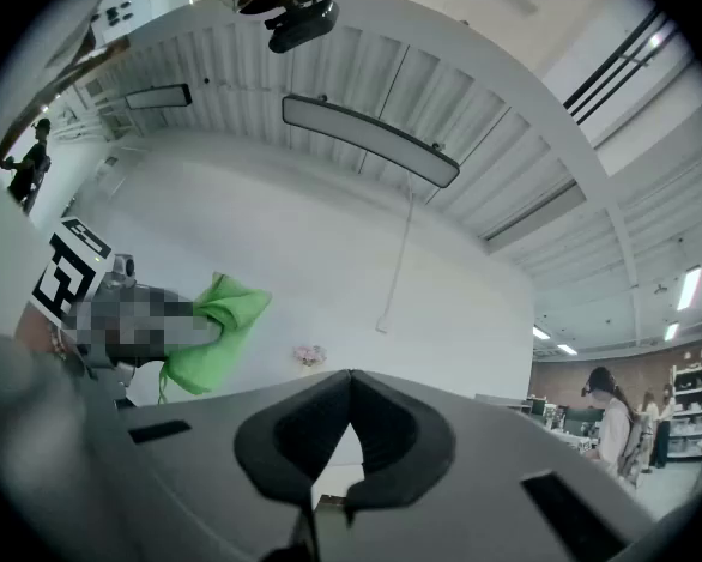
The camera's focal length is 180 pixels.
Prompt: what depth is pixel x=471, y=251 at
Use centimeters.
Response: Somewhere near 163.9 centimeters.

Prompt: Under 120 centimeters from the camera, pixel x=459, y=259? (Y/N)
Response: N.

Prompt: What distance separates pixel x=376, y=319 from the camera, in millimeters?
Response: Roughly 1211 millimeters from the viewpoint.

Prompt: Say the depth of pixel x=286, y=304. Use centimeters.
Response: 110.5 centimeters from the camera.

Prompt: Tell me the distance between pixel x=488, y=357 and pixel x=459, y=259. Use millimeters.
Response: It comes to 956 millimeters.

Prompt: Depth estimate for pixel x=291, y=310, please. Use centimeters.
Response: Pixel x=291, y=310 sits about 110.0 centimeters away.

